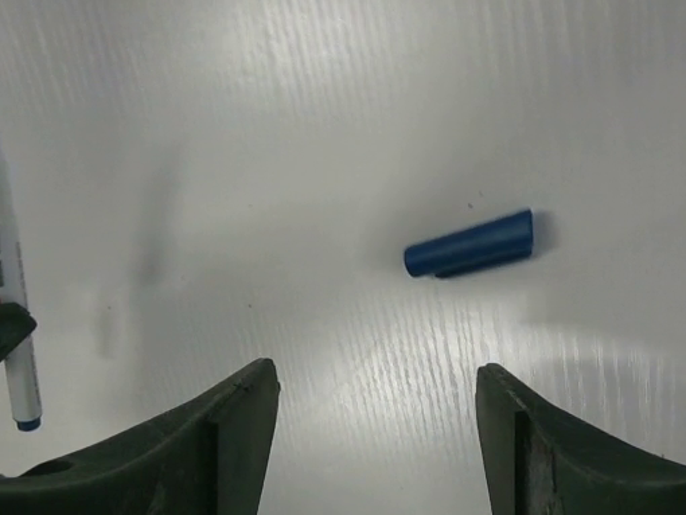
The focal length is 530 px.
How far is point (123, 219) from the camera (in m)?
0.221
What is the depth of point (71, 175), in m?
0.224
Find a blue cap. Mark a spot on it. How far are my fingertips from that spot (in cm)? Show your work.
Where the fingertips would meet: pixel (386, 368), depth: about 14.9 cm
Blue cap: pixel (470, 245), depth: about 15.9 cm
Forward = object depth - fingertip depth = 15.9 - 14.9 = 1.0 cm
Right of the fingertips: about 2.5 cm
Down from the fingertips: about -3.6 cm
Straight-line distance = sqrt(forward^2 + right^2 + down^2) = sqrt(1.0^2 + 2.5^2 + (-3.6)^2) = 4.5 cm
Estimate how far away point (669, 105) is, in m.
0.135
